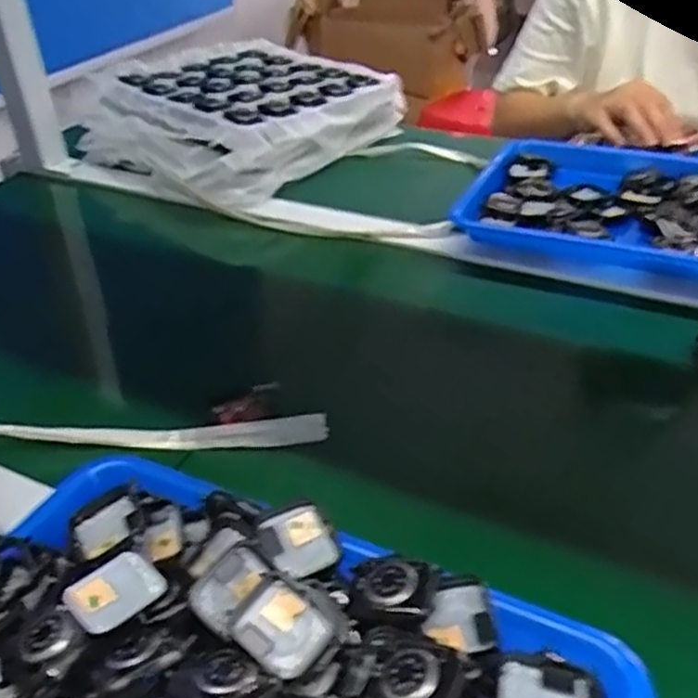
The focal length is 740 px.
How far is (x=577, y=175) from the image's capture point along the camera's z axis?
0.772 m

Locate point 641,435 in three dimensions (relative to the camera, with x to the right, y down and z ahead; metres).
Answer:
(0.422, 0.125, 1.070)

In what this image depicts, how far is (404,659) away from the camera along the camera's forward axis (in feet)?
1.030

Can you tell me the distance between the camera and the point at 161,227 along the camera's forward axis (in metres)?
0.878

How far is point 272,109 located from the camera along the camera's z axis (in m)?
0.823

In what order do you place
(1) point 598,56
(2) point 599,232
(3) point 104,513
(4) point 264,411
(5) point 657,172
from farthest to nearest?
(1) point 598,56 > (5) point 657,172 > (2) point 599,232 > (4) point 264,411 > (3) point 104,513

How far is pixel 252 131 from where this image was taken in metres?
0.791

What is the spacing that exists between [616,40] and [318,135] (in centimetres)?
39.3

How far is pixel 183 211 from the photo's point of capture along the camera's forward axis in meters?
0.833

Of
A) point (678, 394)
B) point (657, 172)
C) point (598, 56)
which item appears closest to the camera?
point (657, 172)

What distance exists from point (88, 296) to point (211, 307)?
0.562 ft

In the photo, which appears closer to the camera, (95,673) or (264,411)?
(95,673)

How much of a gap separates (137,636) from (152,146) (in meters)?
0.620

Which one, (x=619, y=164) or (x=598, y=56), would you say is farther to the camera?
(x=598, y=56)

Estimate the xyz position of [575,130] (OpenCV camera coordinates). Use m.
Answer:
(0.274, -0.266, 0.901)

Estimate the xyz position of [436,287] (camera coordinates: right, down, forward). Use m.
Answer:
(0.087, -0.061, 0.737)

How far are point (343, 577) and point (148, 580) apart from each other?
9.6 centimetres

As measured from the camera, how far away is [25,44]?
77.6 centimetres

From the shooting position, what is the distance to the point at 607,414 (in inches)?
41.98

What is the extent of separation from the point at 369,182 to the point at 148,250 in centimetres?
29.8

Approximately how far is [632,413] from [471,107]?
1060mm

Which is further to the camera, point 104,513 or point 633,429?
point 633,429

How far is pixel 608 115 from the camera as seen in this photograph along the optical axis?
32.00 inches
